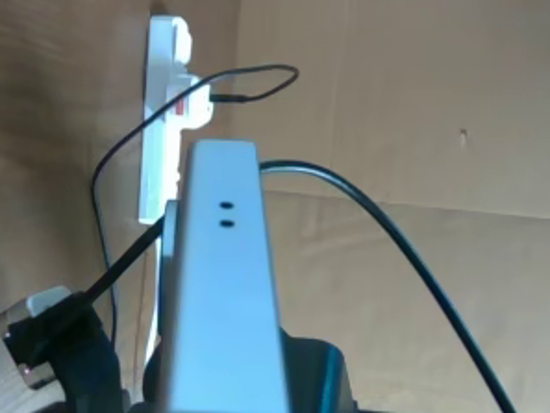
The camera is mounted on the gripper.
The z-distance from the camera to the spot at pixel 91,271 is 19.6 inches.
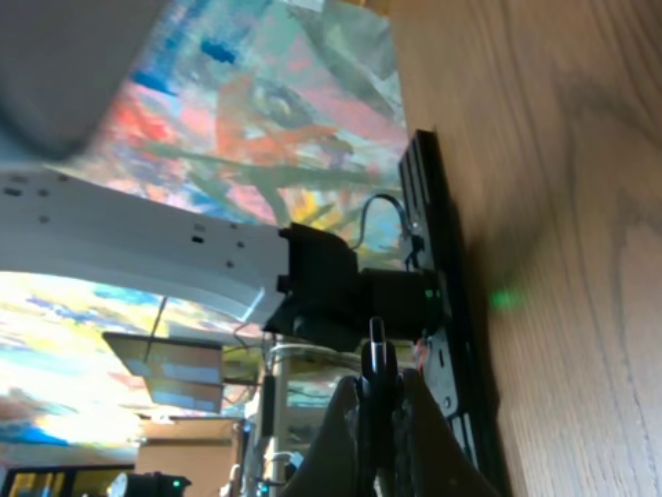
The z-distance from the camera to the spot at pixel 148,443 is 142.8 inches.
